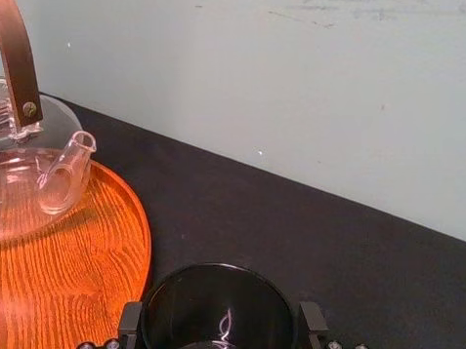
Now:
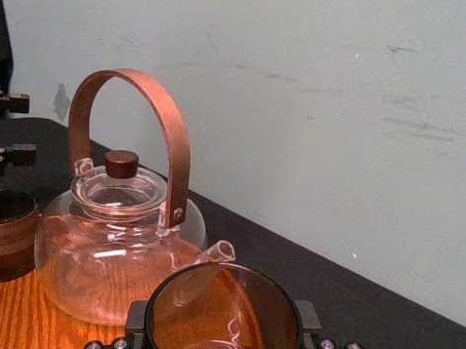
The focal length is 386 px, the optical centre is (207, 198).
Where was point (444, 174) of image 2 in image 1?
[333, 49]
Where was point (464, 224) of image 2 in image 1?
[356, 100]
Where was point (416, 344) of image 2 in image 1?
[314, 226]
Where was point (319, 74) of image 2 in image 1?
out of view
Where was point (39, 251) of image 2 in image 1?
out of view
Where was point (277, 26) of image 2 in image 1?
out of view
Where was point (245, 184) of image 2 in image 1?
[146, 95]
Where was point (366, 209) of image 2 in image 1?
[264, 100]
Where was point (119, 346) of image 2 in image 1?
on the gripper
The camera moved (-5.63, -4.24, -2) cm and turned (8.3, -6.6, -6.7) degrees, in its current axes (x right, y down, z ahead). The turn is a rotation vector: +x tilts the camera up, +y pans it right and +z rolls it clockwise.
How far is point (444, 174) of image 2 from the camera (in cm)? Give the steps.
In image 1: (333, 49)
Lens distortion: small
Corrected for the turn = (333, 49) rotated by (-8.3, 6.6, 6.7) degrees = (391, 123)
Disparity in x = 391 − 444 = -53 px
Pixels from centre = 391 − 207 = 184 px
Depth = (focal length × move right − pixels from centre × move ahead) ÷ disparity = (386 × (-5.63) − 184 × (-2)) ÷ (-53) = (-2173.18 − (-368)) ÷ (-53) = -1805.18 ÷ (-53) = 34.1 cm
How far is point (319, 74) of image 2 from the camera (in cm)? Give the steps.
In image 1: out of view, so can't triangulate
Depth by eye ≈ 39.3 cm
